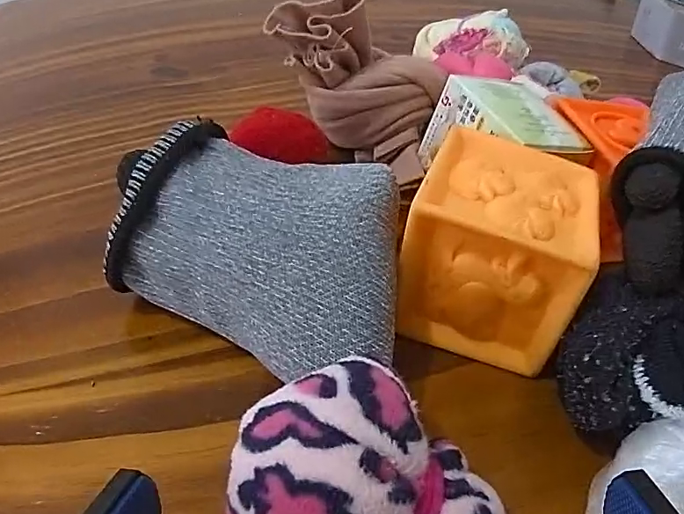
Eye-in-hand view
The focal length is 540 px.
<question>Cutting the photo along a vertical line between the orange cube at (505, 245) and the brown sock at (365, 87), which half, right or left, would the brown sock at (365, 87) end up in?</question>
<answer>left</answer>
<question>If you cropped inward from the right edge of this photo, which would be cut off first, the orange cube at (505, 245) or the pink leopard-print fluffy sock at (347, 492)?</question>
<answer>the orange cube</answer>
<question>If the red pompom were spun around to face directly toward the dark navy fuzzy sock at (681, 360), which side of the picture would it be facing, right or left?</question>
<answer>right</answer>
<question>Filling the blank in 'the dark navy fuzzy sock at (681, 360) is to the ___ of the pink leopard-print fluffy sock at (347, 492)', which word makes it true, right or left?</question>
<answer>right</answer>
